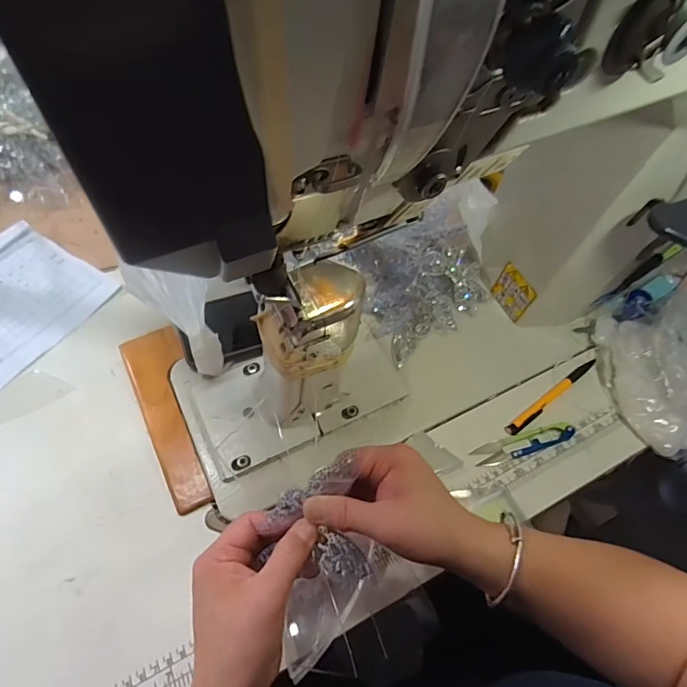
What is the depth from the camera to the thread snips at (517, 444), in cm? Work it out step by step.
Opposite edges: (476, 463), (576, 433)
Physical size across the view ≈ 10.3 cm
Size in the image = sqrt((576 - 476)^2 + (463 - 433)^2) = 104 px
Focal length ≈ 460 px
Depth = focal length * physical size / size in the image = 460 * 10.3 / 104 = 45.6 cm
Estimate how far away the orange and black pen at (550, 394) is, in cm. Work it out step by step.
Opposite edges: (507, 433), (595, 360)
Physical size across the view ≈ 12.0 cm
Size in the image = sqrt((595 - 507)^2 + (433 - 360)^2) = 114 px
Depth = focal length * physical size / size in the image = 460 * 12.0 / 114 = 48.4 cm
